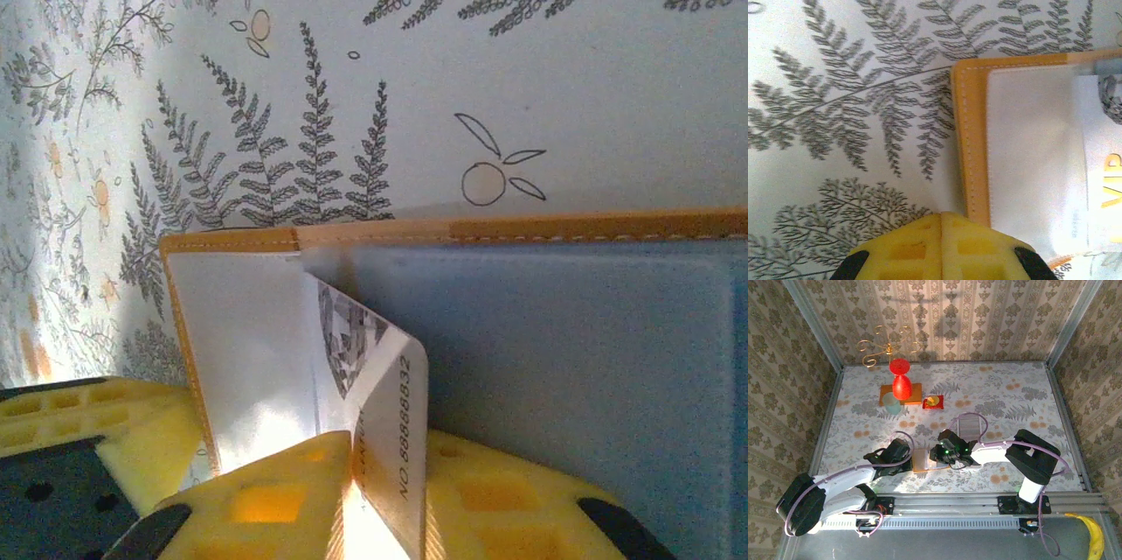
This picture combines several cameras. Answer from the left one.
In this image, the depth of the credit card at (371,385) is roughly 8 centimetres.
In the gripper's frame, the open card holder at (561,350) sits relative to its pointing line, up or down, at 3 centimetres up.
Centering the tool tip on the open card holder at (561,350) calls for a sideways translation of 3 centimetres to the right.
In the plane perpendicular to the gripper's axis, the tool must move to align with the credit card at (371,385) by 0 centimetres to the left and 2 centimetres up.
